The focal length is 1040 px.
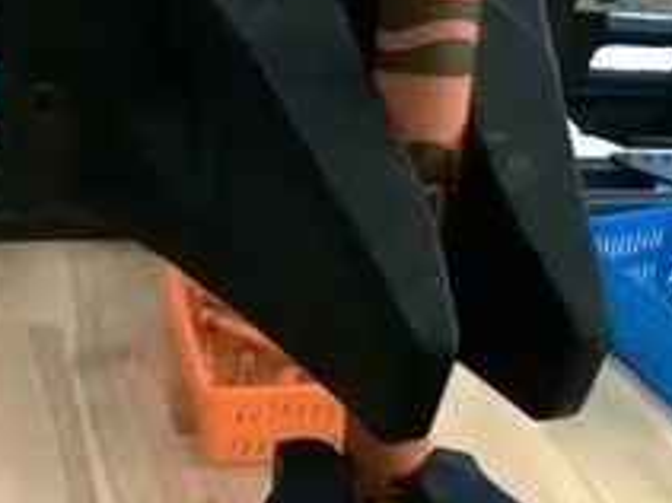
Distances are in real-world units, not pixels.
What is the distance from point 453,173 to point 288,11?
0.022 m

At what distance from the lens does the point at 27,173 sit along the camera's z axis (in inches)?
5.17

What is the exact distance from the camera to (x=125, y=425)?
19.48 inches

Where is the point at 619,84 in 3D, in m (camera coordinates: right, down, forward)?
(0.049, -0.029, 0.182)

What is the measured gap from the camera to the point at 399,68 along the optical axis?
0.091 m

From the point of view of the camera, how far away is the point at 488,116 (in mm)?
97

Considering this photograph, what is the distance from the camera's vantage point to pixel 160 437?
49.3 centimetres

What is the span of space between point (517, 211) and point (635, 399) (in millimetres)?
533

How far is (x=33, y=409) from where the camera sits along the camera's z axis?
0.494 meters

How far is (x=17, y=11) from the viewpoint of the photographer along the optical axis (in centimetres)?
11.9

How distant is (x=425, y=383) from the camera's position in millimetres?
85

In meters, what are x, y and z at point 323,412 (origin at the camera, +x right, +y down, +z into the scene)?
(-0.006, 0.075, 0.474)

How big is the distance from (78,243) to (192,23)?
1.791 ft

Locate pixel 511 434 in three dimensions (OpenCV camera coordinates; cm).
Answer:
(9.3, 9.8, 54.5)

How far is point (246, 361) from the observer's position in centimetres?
54.8
